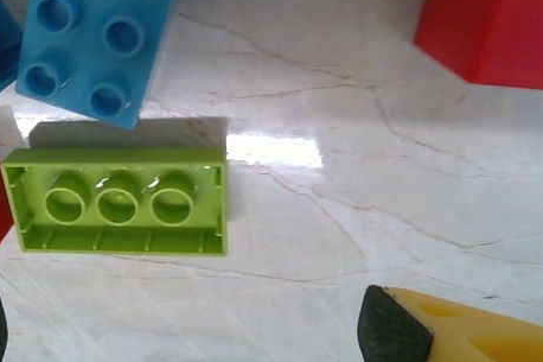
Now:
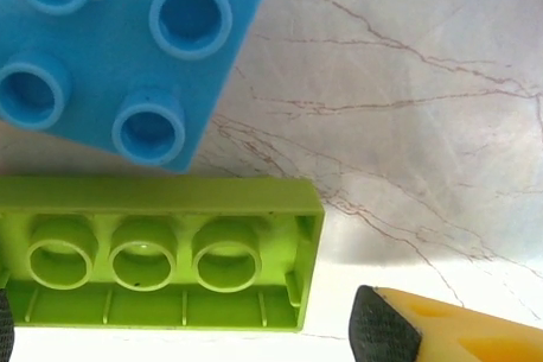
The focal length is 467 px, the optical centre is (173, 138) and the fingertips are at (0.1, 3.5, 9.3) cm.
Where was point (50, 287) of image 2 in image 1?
[59, 224]
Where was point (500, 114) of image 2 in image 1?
[351, 100]
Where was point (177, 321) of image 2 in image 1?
[142, 248]
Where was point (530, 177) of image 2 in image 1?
[383, 145]
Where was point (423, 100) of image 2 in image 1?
[297, 91]
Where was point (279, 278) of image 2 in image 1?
[210, 218]
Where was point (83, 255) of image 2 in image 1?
[79, 199]
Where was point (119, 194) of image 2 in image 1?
[101, 155]
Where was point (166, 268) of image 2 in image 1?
[133, 209]
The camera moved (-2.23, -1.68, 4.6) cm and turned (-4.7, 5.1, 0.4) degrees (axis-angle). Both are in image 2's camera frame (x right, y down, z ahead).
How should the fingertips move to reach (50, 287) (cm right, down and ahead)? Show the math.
In image 1: (59, 224)
Lens distortion: small
With the camera's turn undone = (59, 224) rotated by (4.7, -5.1, -0.4) degrees = (16, 188)
Parallax in y = 188 − 287 = -99 px
Pixels from centre = 188 − 138 = 50 px
Depth = (focal length × move down − pixels from centre × move ahead) / parallax = (467 × (-1.68) − 50 × 4.6) / (-99) = (-784.56 − 230) / (-99) = -1014.56 / (-99) = 10.2 cm
Right of the camera = (x − centre x) × depth / focal length = (50 − 173) × 10.2 / 467 = -2.7 cm
Down from the camera = (y − centre y) × depth / focal length = (287 − 138) × 10.2 / 467 = 3.3 cm
From the fingertips = (right, down, depth) − fingertips = (-2.7, 3.3, 10.2) − (0.1, 3.5, 9.3) = (-2.8, -0.2, 0.9) cm
Between the fingers? maybe
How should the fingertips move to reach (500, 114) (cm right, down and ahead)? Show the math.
In image 1: (351, 100)
Lens distortion: small
With the camera's turn undone = (351, 100) rotated by (4.7, -5.1, -0.4) degrees = (306, 62)
Parallax in x = 306 − 500 = -194 px
Pixels from centre = 306 − 173 = 133 px
Depth = (focal length × move right − pixels from centre × move ahead) / parallax = (467 × (-2.23) − 133 × 4.6) / (-194) = (-1041.41 − 611.8) / (-194) = -1653.21 / (-194) = 8.5 cm
Right of the camera = (x − centre x) × depth / focal length = (500 − 173) × 8.5 / 467 = 6.0 cm
Down from the camera = (y − centre y) × depth / focal length = (114 − 138) × 8.5 / 467 = -0.4 cm
From the fingertips = (right, down, depth) − fingertips = (6.0, -0.4, 8.5) − (0.1, 3.5, 9.3) = (5.9, -3.9, -0.8) cm
Between the fingers? no
